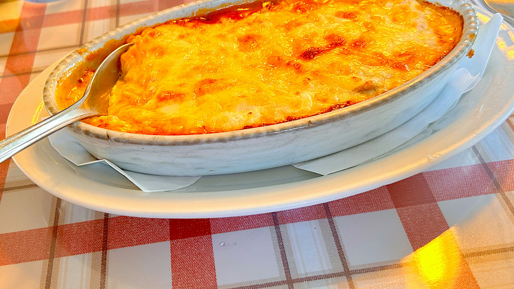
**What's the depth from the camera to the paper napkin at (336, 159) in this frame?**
300 mm

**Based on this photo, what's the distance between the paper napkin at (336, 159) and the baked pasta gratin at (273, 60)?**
64 mm

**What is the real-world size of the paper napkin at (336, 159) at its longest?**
200 mm

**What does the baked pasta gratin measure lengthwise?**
209 mm

